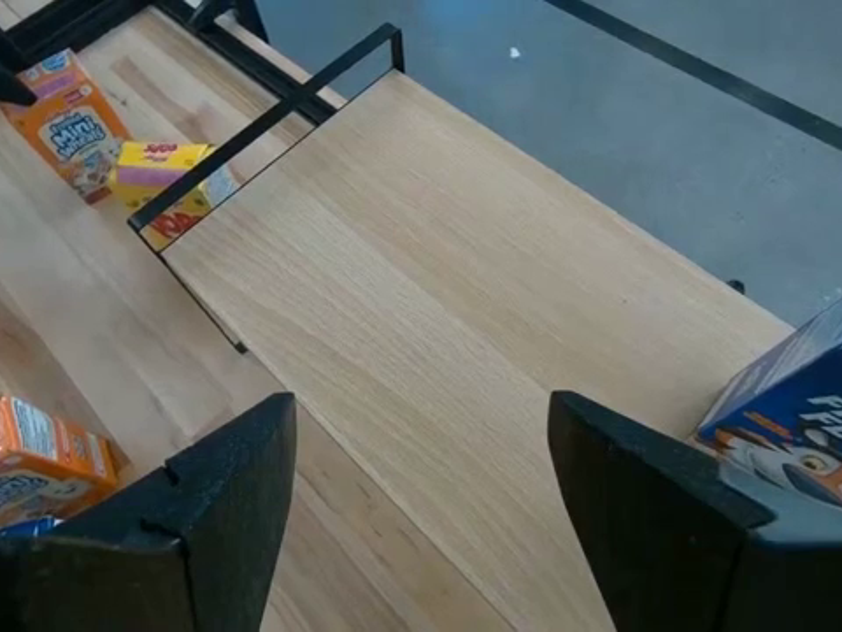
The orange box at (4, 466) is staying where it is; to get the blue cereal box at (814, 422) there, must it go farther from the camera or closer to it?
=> Farther
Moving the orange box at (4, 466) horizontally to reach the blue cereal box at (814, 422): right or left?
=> Right
